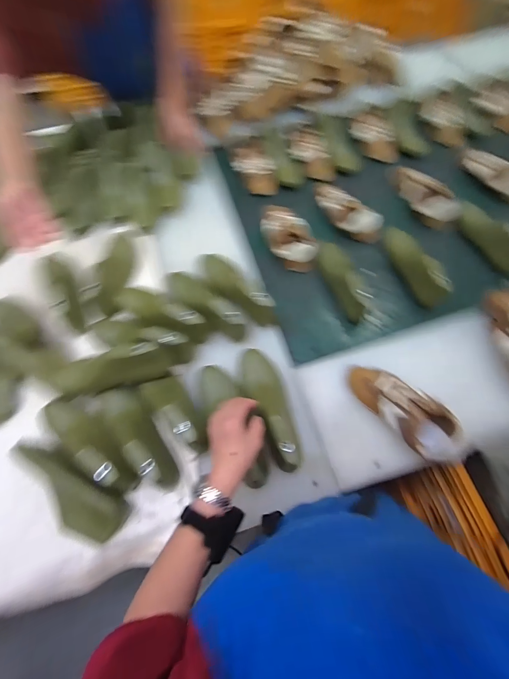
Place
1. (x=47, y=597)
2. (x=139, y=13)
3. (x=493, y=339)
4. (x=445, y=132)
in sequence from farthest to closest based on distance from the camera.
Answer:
(x=445, y=132)
(x=139, y=13)
(x=493, y=339)
(x=47, y=597)

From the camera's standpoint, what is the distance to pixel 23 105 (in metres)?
1.238

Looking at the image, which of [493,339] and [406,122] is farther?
[406,122]

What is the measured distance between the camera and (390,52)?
976 millimetres

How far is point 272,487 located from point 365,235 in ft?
2.203

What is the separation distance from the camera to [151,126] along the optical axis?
2.985 feet

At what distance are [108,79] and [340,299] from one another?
2.757 ft

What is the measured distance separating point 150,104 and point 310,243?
2.083 feet

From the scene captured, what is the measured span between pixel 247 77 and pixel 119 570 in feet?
4.390

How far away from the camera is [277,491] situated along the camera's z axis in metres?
0.534

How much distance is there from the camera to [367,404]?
1.923 feet

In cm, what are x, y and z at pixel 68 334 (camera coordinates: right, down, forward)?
(-44.9, -1.3, 73.4)

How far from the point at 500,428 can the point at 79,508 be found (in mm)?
797

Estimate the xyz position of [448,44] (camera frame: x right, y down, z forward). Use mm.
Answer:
(740, -1122, 1156)

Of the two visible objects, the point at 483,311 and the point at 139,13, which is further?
the point at 139,13

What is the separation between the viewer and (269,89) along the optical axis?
952mm

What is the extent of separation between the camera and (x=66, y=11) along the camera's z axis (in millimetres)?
677

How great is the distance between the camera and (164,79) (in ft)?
2.824

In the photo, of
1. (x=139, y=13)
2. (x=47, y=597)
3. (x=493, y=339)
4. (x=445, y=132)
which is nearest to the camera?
(x=47, y=597)

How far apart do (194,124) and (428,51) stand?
3.351ft

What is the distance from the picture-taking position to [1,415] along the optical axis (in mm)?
628

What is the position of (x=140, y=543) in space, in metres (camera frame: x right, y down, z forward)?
(-0.204, 0.364, 0.542)

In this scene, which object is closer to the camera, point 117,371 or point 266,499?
point 266,499
